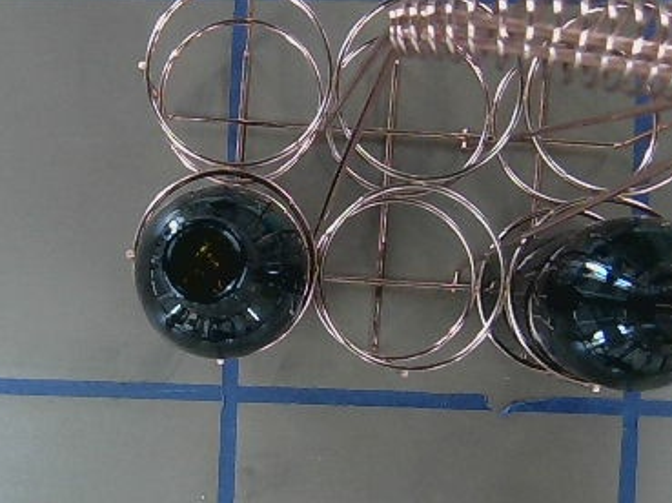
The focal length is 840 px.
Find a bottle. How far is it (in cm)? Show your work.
Pixel: (627, 303)
Edges: (661, 219), (661, 385)
Apparent size = 385 - 219 = 166 px
Real size: about 6.6 cm
Depth = focal length * real size / apparent size = 840 * 6.6 / 166 = 33.4 cm
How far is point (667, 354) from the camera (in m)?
0.319
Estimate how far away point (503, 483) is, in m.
0.502
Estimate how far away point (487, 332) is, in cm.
46.7
